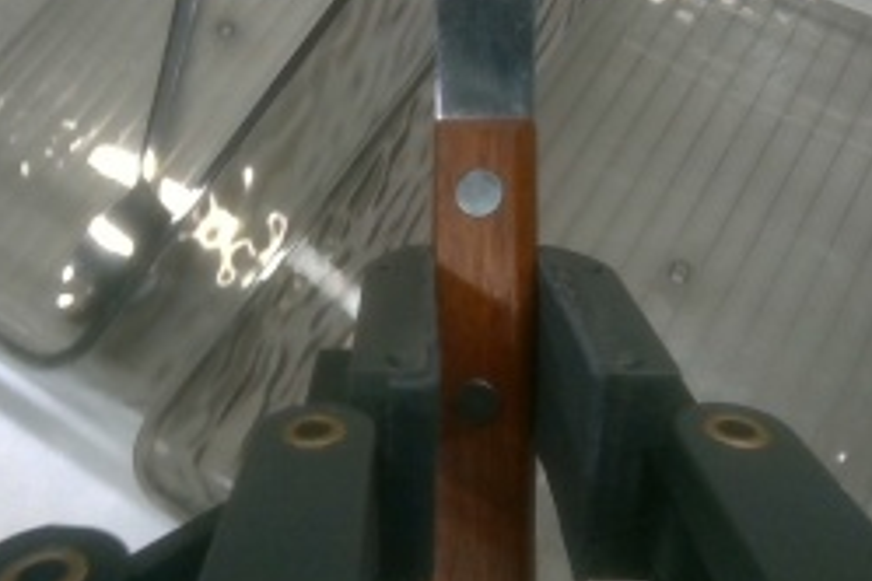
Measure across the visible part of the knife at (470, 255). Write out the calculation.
Real size: about 1.1 cm
Edges: (435, 255), (537, 256)
Apparent size = sqrt((537 - 435)^2 + (256 - 255)^2) = 102 px
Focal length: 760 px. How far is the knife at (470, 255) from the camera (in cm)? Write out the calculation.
Depth = focal length * real size / apparent size = 760 * 1.1 / 102 = 8.2 cm
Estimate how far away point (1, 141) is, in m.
0.271
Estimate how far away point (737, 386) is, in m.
0.222
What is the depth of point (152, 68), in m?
0.280
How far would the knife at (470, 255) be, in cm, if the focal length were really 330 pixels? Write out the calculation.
Depth = focal length * real size / apparent size = 330 * 1.1 / 102 = 3.6 cm
